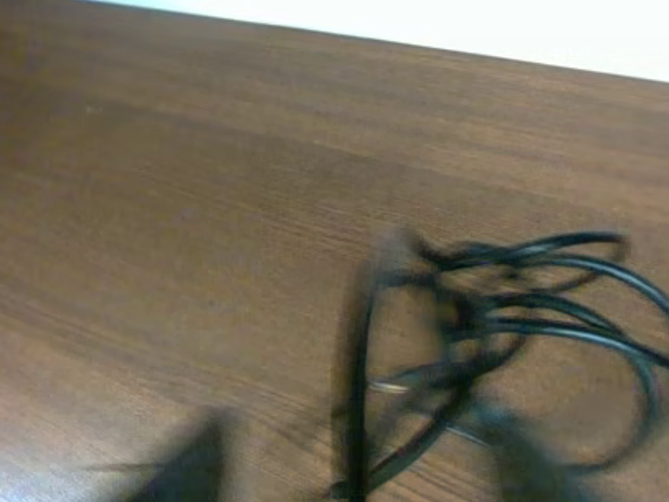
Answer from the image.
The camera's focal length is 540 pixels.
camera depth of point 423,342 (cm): 43
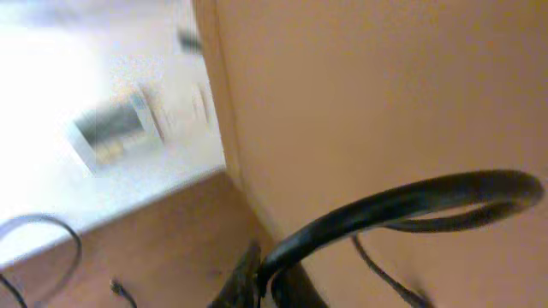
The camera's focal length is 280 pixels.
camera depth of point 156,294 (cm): 46
